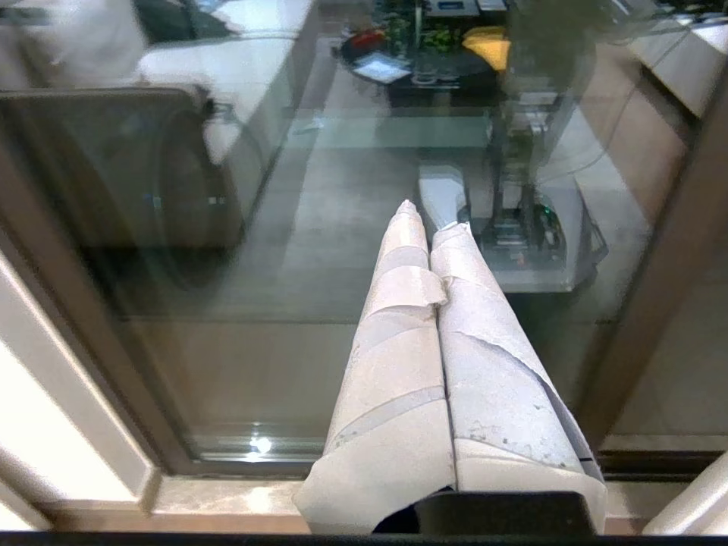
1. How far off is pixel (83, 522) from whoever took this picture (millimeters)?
Roughly 1118 millimeters
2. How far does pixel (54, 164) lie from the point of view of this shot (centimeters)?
Roughly 62.5 centimeters
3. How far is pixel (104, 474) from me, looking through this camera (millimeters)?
Roughly 1035 millimeters
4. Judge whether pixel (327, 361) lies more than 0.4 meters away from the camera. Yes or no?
Yes
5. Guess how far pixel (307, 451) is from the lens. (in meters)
Roughly 1.161 meters
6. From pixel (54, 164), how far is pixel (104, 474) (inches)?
Roughly 28.1 inches
